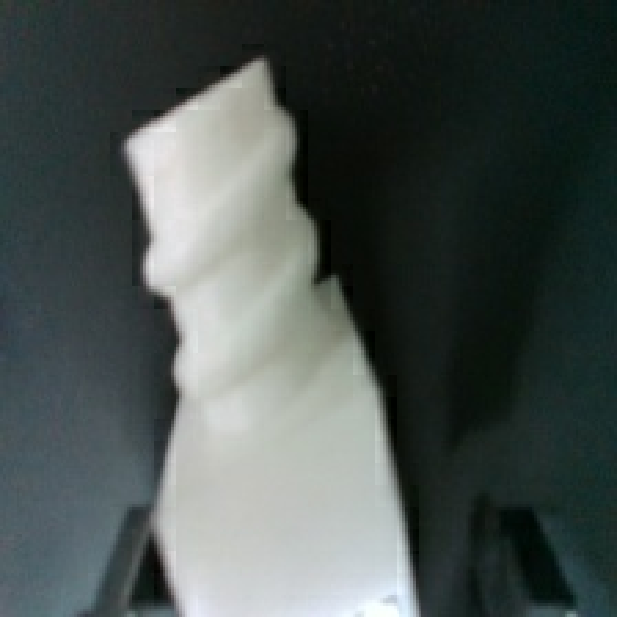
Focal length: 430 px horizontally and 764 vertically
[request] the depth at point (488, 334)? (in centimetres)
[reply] 9.1 centimetres.
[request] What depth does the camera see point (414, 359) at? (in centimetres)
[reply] 9.0 centimetres.
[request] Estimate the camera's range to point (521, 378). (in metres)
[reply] 0.094 metres.
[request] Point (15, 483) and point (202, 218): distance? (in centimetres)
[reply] 5.4 centimetres.
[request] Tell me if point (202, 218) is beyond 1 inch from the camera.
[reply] Yep.
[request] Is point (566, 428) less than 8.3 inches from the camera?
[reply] Yep.
